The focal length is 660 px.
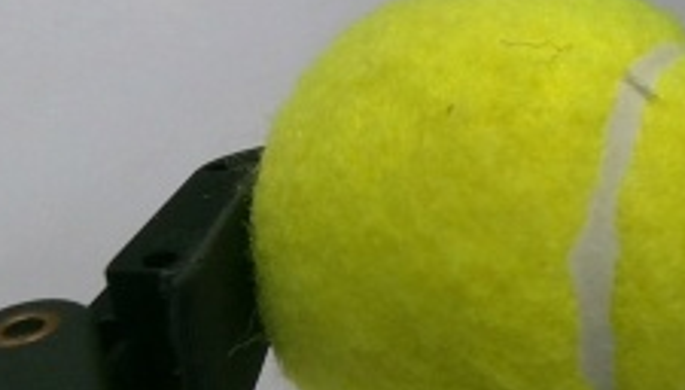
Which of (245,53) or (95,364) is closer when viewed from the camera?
(95,364)

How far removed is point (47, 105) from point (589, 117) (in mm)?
290

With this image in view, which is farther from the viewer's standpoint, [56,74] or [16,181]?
[56,74]

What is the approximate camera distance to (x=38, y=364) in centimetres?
7.2

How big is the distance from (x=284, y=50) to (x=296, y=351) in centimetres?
28.1

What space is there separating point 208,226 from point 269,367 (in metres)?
0.151

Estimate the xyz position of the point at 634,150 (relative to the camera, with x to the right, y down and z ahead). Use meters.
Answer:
(0.024, -0.004, 0.052)

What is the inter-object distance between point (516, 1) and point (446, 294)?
2.8 cm

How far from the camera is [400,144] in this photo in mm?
57

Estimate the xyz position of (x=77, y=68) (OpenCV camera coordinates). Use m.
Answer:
(-0.114, -0.055, 0.320)

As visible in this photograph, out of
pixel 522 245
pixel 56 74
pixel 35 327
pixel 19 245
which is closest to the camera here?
pixel 522 245

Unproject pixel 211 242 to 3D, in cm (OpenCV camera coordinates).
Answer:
(-1.5, 0.6, 8.4)

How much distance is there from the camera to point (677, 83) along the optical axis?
56 mm

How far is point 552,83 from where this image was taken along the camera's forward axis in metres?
0.054

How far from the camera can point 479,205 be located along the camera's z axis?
5.3 centimetres

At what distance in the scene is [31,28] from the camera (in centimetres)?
33.6

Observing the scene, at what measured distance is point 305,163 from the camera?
0.209ft

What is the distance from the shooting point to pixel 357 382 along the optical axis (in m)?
0.062

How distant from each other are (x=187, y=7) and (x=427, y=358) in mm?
326

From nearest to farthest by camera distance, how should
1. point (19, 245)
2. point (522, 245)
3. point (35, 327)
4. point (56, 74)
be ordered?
point (522, 245)
point (35, 327)
point (19, 245)
point (56, 74)

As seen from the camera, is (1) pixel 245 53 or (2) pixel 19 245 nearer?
(2) pixel 19 245

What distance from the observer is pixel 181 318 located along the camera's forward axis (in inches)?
3.04
